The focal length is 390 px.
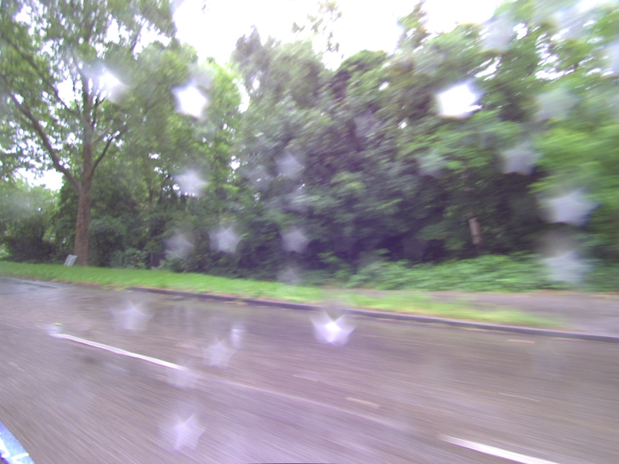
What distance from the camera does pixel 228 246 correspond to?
66.4ft

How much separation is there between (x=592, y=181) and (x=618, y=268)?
2.36 metres

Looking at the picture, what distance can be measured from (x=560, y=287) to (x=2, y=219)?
40.6m

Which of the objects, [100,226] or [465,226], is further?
[100,226]

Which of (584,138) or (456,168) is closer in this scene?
(584,138)

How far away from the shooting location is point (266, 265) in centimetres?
1917

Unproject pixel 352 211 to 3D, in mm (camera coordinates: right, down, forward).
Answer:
(1465, -687, 13242)

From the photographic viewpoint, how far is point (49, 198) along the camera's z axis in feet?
113

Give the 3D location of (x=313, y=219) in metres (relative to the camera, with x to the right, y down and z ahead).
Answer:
(0.16, -0.53, 16.20)

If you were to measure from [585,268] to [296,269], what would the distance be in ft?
30.8

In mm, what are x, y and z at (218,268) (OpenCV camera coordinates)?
(-4718, 1863, 19886)

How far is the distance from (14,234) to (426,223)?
1628 inches

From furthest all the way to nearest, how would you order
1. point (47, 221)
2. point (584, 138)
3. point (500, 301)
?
point (47, 221) > point (584, 138) > point (500, 301)

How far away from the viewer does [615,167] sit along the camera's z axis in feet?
31.8

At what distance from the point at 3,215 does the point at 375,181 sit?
3875cm

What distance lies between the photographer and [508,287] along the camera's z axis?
9.78 m

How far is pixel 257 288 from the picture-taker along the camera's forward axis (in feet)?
30.8

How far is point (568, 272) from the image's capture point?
1007 cm

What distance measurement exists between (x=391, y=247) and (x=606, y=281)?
23.4 ft

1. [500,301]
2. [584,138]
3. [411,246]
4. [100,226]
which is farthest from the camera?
[100,226]

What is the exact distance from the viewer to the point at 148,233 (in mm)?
32088

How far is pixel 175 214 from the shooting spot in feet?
96.5

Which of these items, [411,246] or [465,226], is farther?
[411,246]
